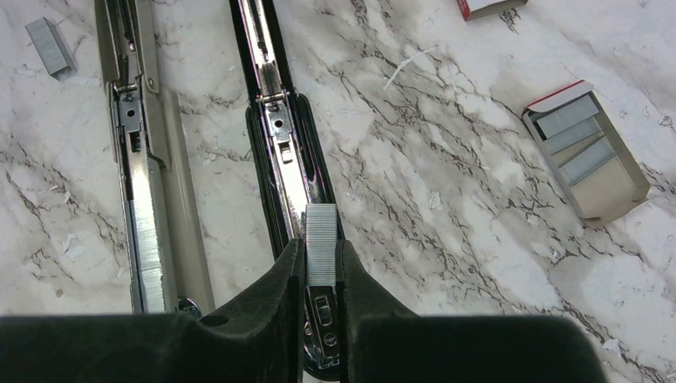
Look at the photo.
Input: Is the spot at pixel x=16, y=310 at less than 300 millimetres from the camera? Yes or no?
Output: Yes
Input: does the spot at pixel x=264, y=130 sit closer to the lens than the spot at pixel x=231, y=54 does
Yes or no?
Output: Yes
Input: The spot at pixel x=231, y=54 and the spot at pixel x=302, y=78: distance? Spell it out.
Output: Forty-six millimetres
